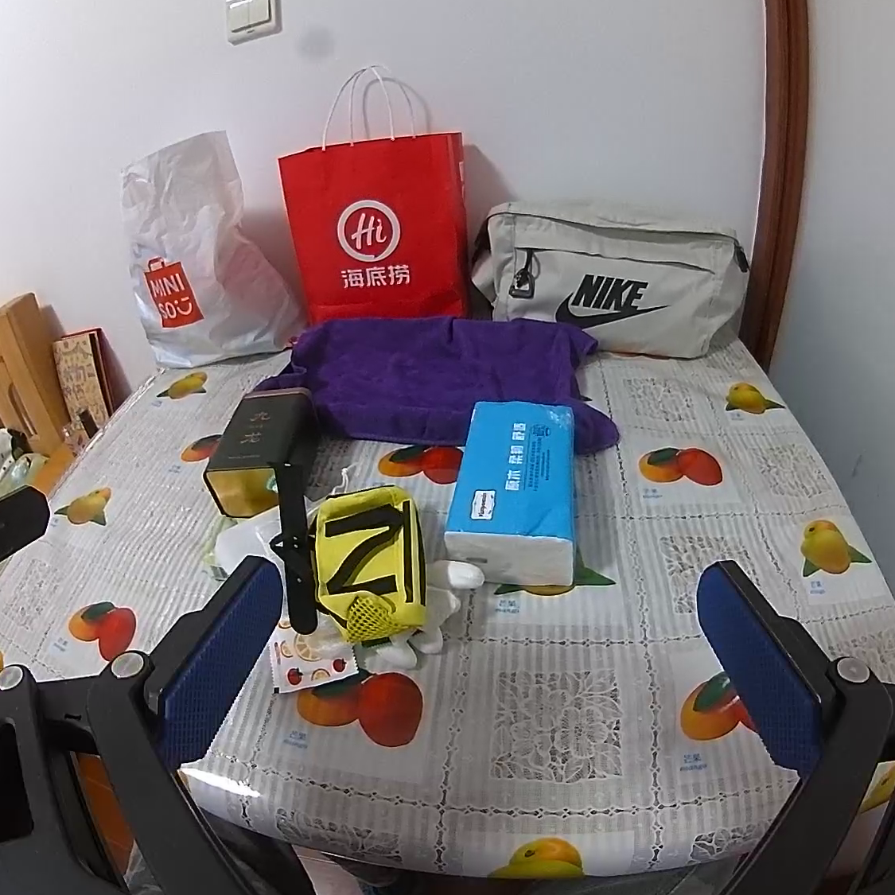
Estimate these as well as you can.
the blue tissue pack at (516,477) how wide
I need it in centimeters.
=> 8.5
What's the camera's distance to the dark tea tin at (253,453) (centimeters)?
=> 38.0
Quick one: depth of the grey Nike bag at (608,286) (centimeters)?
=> 58.5
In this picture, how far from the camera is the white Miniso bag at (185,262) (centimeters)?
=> 51.7
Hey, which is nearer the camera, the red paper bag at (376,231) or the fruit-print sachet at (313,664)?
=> fruit-print sachet
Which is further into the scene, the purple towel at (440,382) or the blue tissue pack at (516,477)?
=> purple towel
